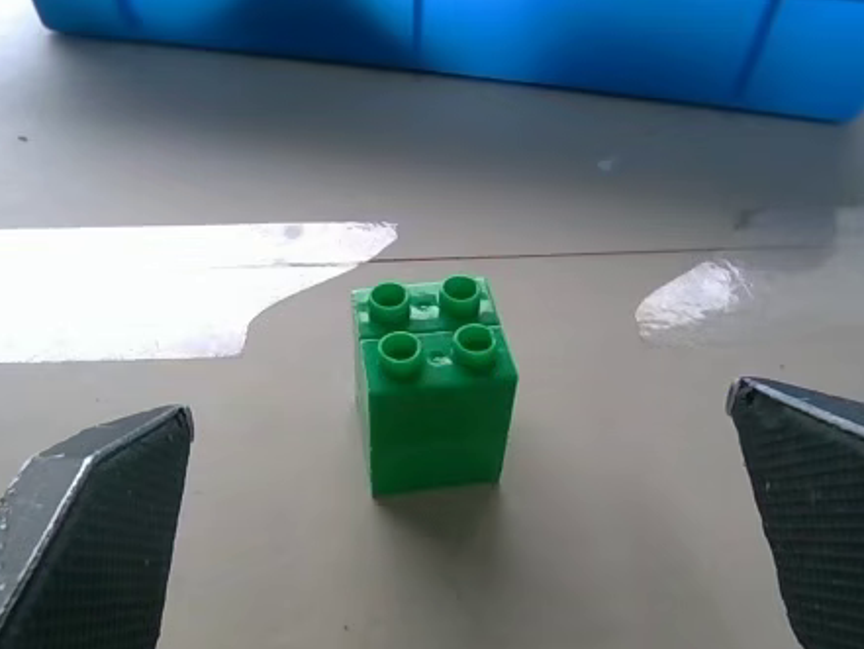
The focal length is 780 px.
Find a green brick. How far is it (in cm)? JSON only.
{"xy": [435, 365], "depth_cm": 15.3}
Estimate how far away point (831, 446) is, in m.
0.08
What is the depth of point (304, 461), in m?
0.18
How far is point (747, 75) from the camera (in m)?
0.27
